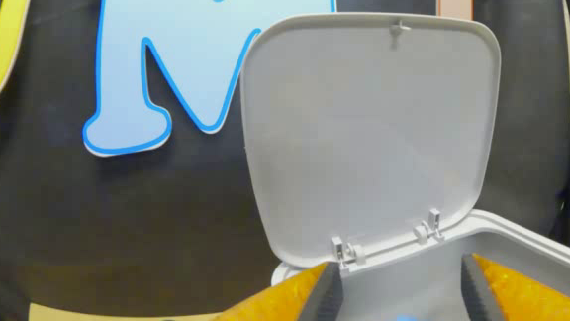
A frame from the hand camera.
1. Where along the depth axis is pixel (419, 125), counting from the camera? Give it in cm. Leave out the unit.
21
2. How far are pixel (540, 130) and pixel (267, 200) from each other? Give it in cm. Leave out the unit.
62
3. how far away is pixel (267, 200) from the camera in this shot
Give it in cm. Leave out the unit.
21
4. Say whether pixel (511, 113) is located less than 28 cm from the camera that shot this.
No
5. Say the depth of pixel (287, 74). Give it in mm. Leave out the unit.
178
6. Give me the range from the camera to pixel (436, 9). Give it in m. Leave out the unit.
0.43
